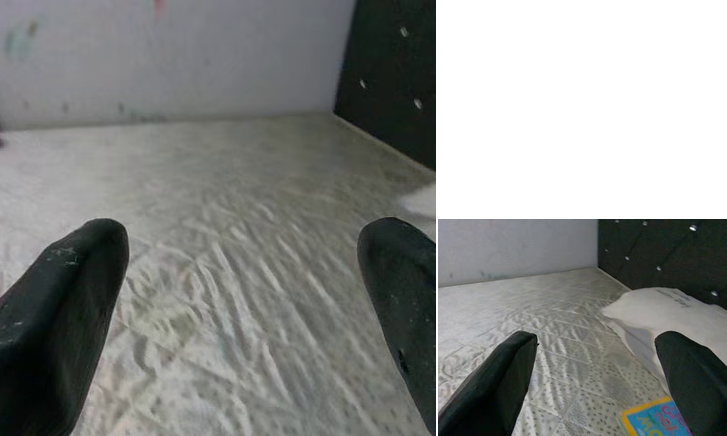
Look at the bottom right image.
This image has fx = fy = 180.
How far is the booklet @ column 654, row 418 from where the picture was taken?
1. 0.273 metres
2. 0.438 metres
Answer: 2
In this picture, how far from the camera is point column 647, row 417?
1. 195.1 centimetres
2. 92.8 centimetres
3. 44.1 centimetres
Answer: 3
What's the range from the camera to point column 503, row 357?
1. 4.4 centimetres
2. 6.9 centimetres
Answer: 2
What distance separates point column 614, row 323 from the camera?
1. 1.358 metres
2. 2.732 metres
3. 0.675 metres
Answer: 3
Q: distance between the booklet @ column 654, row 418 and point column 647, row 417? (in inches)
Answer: 0.6 inches
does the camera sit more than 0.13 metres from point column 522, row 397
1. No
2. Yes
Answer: 1
